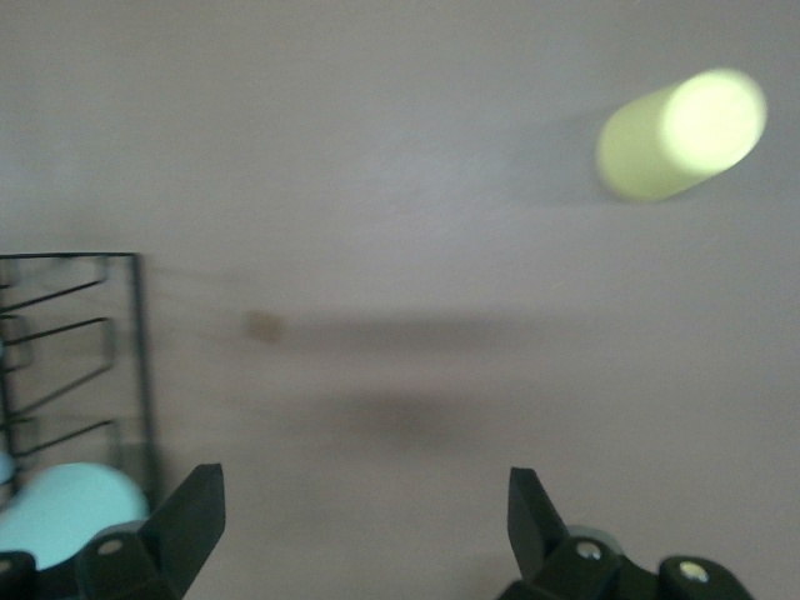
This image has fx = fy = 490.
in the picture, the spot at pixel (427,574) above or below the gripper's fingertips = below
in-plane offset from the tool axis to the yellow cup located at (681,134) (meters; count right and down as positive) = 0.175, -0.143
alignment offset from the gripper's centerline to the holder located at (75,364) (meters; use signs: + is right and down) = -0.267, 0.022
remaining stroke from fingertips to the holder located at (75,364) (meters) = 0.247
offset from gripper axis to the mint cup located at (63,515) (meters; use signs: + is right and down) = -0.213, 0.099
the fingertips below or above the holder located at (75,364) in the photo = below
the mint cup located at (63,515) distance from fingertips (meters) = 0.277
